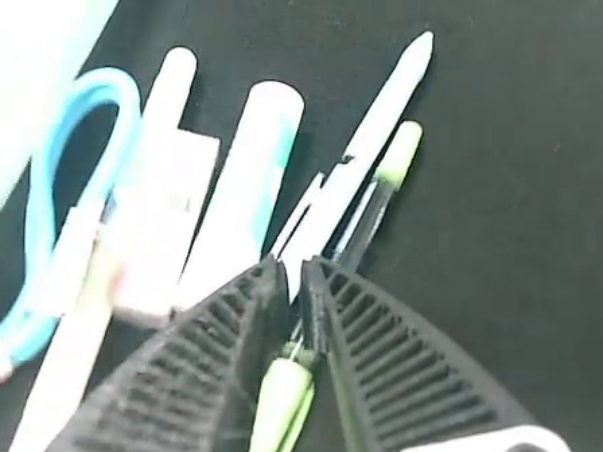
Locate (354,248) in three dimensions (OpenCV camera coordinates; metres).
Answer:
(0.017, 0.007, 0.199)

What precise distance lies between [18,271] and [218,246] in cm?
6.0

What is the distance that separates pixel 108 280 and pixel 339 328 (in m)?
0.096

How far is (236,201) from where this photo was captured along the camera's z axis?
7.34 inches

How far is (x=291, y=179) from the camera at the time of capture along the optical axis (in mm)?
214

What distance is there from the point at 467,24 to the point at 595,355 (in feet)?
0.475

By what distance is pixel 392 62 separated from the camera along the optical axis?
244 mm

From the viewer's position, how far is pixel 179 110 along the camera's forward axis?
0.209 metres

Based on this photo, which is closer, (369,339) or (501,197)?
(369,339)

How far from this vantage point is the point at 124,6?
237 mm

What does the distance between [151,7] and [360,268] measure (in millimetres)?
132

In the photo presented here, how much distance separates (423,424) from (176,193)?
0.418 ft

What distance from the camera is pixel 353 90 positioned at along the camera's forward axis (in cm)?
23.5

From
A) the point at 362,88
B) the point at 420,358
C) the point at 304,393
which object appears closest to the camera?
the point at 420,358

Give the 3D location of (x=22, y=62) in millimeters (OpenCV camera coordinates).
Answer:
(-98, -58, 217)

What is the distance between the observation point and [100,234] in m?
0.184

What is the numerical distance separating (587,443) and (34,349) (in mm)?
165

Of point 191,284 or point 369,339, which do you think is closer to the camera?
point 369,339

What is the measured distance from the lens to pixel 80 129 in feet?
0.693

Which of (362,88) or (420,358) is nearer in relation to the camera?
(420,358)

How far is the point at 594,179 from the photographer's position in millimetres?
231

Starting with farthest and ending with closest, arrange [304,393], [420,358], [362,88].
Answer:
[362,88] → [304,393] → [420,358]

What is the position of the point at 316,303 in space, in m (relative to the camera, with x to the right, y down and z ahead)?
(0.003, 0.015, 0.118)
